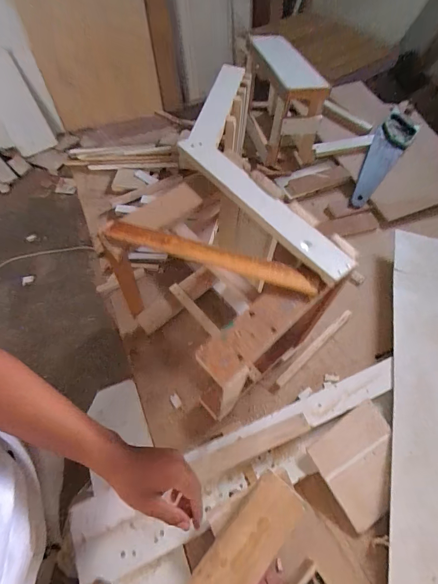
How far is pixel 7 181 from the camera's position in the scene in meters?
2.215

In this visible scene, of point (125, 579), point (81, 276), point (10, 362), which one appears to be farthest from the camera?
point (81, 276)

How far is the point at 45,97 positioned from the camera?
220.2cm

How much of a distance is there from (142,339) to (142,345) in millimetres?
14

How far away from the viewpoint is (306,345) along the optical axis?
2.307 ft

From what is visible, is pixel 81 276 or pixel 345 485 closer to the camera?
pixel 345 485

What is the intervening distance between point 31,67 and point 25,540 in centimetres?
266.9

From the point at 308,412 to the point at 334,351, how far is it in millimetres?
160

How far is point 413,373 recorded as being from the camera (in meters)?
0.694

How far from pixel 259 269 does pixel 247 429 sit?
0.324 metres

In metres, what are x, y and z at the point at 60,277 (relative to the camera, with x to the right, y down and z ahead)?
(-0.873, -0.079, 1.779)

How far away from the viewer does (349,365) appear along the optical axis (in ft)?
2.280

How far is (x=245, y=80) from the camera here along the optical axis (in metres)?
0.672

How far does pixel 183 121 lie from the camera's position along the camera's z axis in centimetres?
119.0

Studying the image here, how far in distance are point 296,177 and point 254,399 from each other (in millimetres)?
662

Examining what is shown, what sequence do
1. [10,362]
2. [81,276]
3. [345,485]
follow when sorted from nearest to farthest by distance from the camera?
[10,362] → [345,485] → [81,276]

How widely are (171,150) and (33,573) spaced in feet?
3.371

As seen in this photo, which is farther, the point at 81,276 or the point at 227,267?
the point at 81,276

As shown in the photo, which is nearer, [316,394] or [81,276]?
[316,394]

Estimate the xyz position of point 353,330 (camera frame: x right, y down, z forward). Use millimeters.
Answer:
(306, 88, 734)

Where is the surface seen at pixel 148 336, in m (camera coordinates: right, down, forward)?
(-0.163, 0.102, 0.742)

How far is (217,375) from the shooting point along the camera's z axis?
37.3 cm

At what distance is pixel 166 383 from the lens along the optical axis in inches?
26.70
